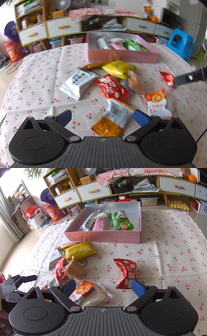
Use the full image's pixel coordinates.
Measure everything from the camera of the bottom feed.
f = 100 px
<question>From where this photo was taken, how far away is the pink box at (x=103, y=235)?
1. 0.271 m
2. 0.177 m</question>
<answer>1.</answer>
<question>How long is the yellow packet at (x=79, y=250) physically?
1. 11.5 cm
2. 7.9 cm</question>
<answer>2.</answer>
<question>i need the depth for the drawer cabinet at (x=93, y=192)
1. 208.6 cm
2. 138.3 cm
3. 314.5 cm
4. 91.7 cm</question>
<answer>4.</answer>
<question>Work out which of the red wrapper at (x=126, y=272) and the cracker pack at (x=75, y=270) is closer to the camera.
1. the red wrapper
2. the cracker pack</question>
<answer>1.</answer>
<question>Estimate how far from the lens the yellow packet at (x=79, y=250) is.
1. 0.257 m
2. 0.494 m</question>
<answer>1.</answer>
